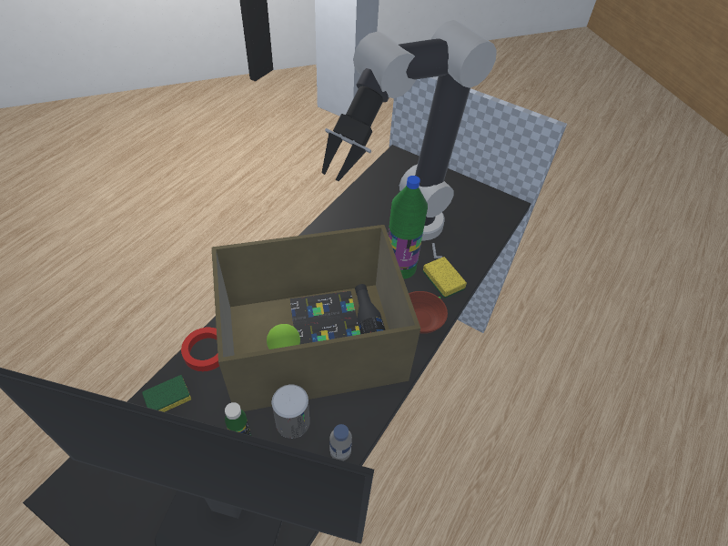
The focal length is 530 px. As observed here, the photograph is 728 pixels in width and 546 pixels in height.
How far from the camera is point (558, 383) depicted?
2075 millimetres

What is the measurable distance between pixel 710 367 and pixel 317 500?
2026mm

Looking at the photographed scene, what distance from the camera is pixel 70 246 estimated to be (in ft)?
7.918

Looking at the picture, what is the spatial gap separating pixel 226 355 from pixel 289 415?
176mm

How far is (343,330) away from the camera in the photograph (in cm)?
128.5

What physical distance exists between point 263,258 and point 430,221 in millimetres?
523

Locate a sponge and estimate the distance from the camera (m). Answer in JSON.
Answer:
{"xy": [166, 394], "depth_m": 1.164}

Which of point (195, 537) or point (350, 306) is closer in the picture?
point (195, 537)

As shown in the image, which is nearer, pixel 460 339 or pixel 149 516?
pixel 149 516

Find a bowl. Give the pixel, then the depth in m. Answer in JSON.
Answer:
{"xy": [429, 310], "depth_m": 1.365}

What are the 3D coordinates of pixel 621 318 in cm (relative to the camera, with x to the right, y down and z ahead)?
(111.8, 19.5, 229.5)

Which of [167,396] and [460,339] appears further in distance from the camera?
[460,339]

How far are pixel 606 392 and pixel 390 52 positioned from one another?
158.5cm

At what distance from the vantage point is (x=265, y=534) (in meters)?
1.005

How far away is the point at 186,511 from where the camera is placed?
1.025 meters

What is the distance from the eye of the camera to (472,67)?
3.780ft

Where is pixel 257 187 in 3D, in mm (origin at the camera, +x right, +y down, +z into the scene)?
(-546, -443, 2728)

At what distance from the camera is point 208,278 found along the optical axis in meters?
2.329

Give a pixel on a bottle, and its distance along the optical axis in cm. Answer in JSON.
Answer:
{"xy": [237, 419], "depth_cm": 104.0}

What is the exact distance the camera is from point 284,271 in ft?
4.231
